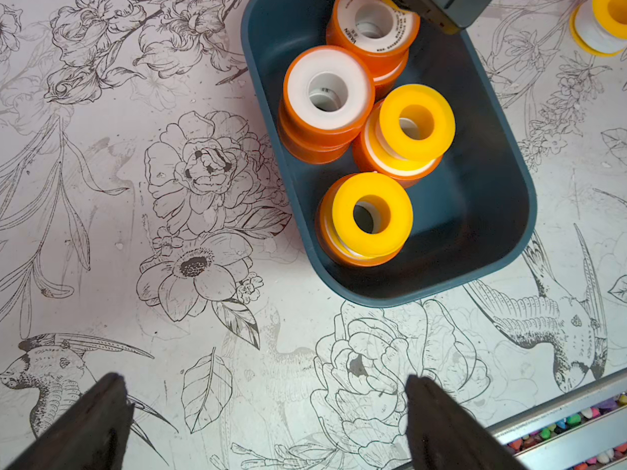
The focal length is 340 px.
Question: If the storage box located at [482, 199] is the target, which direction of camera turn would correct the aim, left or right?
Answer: right

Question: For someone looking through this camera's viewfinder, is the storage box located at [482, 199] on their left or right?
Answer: right

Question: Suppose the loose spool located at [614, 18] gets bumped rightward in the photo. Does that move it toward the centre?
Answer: no

